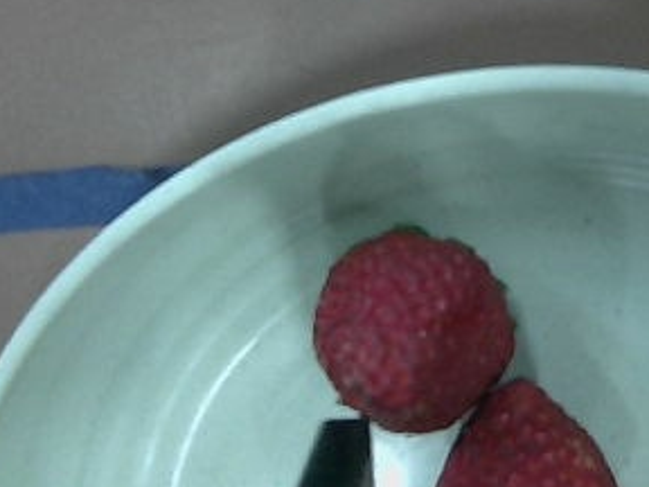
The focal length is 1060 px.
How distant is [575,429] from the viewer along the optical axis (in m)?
0.185

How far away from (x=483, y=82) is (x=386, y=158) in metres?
0.024

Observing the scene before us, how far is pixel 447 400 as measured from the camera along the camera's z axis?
179 millimetres

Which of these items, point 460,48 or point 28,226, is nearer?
point 460,48

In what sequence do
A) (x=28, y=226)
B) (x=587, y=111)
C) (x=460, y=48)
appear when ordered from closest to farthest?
(x=587, y=111), (x=460, y=48), (x=28, y=226)

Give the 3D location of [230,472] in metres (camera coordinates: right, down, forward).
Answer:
(-0.017, 0.043, 0.204)

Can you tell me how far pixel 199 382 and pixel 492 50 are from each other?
3.14 inches

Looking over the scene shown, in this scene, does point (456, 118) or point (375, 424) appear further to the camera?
point (375, 424)

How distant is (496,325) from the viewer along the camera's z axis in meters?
0.180

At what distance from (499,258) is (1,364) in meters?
0.083

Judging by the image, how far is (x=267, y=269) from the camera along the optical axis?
18.7 centimetres

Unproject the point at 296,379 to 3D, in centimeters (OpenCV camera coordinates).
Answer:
(-0.5, 2.5, 19.9)

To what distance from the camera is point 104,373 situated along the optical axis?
0.621 ft

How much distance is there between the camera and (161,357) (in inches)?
7.59

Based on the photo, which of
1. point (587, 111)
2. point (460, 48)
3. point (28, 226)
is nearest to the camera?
point (587, 111)

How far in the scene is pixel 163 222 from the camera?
0.173 metres

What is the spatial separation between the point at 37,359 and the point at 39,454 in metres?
0.020

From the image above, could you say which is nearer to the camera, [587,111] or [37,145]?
[587,111]

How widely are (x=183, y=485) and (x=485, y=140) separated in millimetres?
87

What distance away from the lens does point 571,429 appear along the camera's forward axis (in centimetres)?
18.4

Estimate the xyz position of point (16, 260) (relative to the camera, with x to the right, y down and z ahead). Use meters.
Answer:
(-0.055, 0.003, 0.205)

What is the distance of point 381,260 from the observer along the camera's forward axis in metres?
0.176

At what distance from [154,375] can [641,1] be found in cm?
10.8
